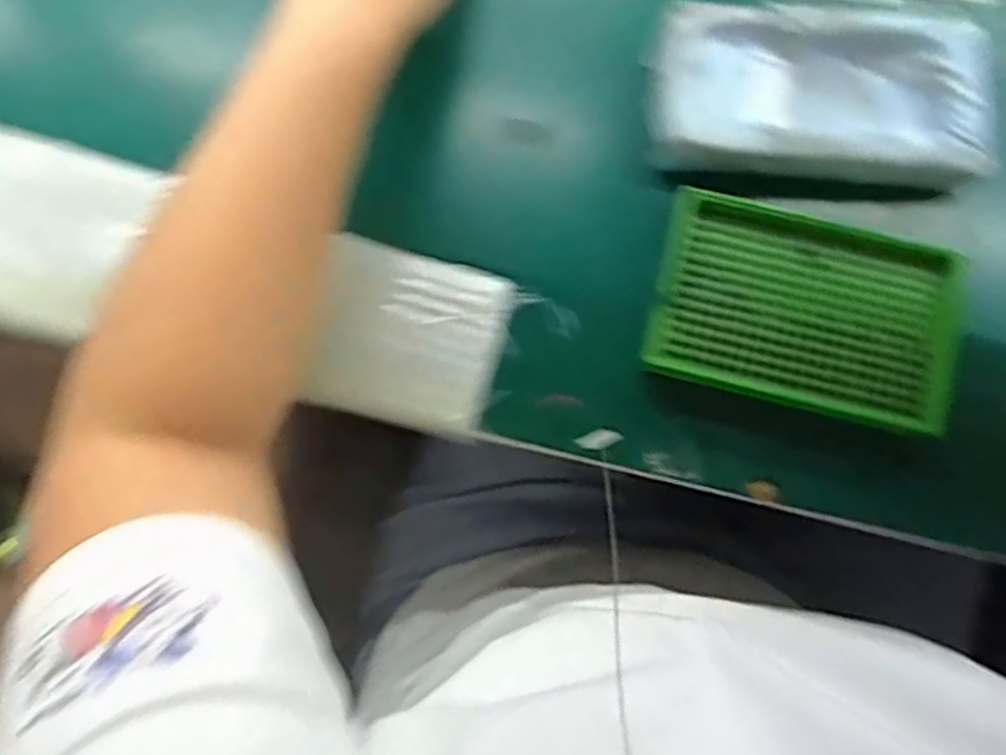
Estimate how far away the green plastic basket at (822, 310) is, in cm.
39.2
